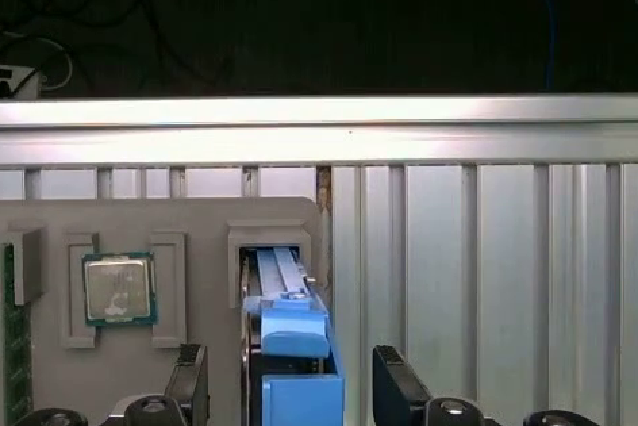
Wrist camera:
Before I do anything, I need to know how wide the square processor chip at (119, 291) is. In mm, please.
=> Best guess: 36 millimetres.
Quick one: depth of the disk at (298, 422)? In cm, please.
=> Depth: 13.2 centimetres.
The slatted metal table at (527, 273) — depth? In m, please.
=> The depth is 0.291 metres.
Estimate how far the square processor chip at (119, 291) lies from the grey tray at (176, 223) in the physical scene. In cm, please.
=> Approximately 4.4 centimetres.
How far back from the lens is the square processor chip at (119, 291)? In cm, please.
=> Maybe 27.0 centimetres.
